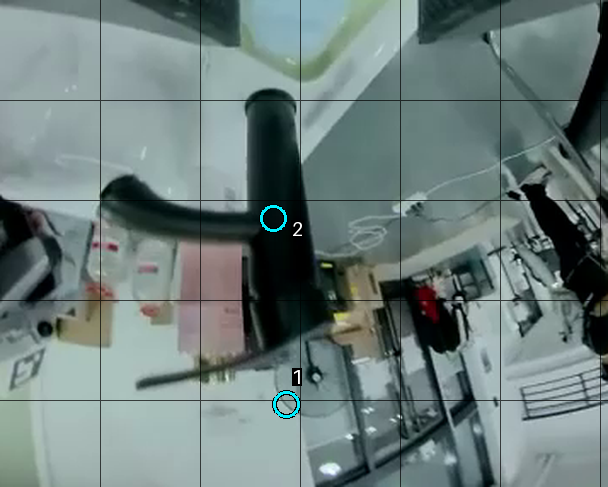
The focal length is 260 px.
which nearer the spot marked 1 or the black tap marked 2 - The black tap marked 2
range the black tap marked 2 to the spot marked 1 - 3.10 metres
